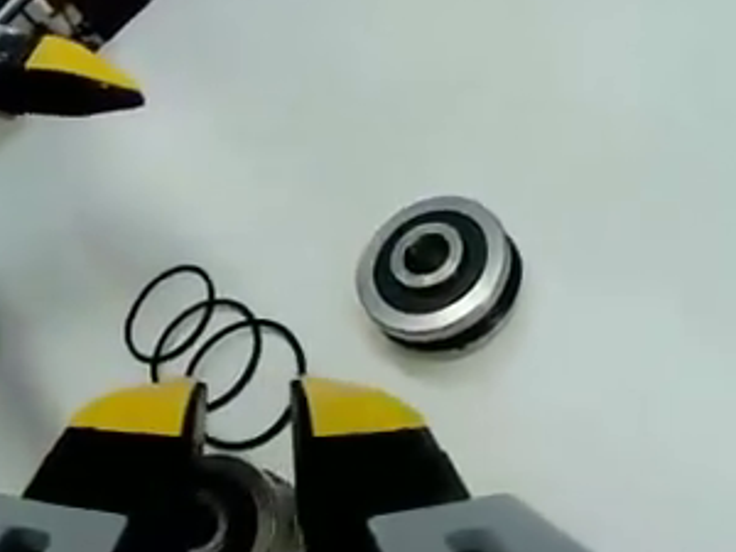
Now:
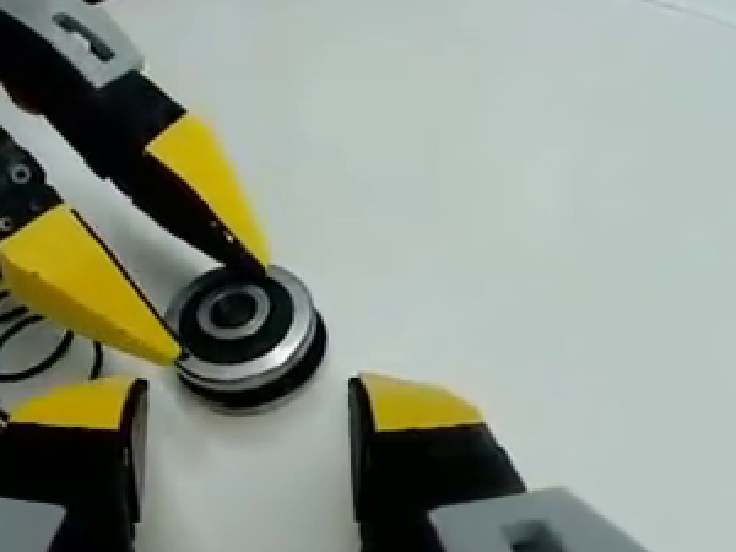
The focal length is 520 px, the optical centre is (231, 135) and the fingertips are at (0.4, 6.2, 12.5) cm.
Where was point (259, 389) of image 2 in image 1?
[468, 330]
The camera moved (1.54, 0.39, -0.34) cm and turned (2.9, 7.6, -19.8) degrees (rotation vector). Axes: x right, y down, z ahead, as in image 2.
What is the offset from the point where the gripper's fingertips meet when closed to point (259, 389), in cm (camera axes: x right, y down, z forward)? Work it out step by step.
Match in image 1: (468, 330)
Lens distortion: too large to triangulate
Estimated depth ~ 11.6 cm
Right of the camera ~ 0.7 cm
Down from the camera ~ 6.2 cm
Offset = (right, down, depth) - fingertips = (0.7, 6.2, 11.6) - (0.4, 6.2, 12.5) = (0.3, 0.0, -0.9) cm
Is that point where the fingertips would close? yes
